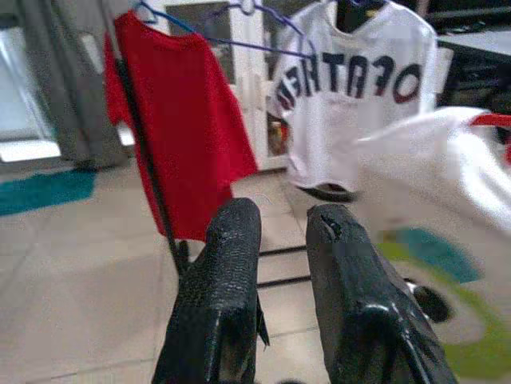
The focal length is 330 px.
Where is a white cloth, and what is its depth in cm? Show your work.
Pixel: (370, 78)
Edge pixels: (271, 91), (433, 98)
Size in pixels = sqrt((433 - 271)^2 + (98 - 91)^2) = 162 px
Physical size: about 38.6 cm
Depth = focal length * physical size / size in pixels = 330 * 38.6 / 162 = 78.6 cm
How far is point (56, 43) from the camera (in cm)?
126.8
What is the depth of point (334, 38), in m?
0.73
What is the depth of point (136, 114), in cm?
71.8
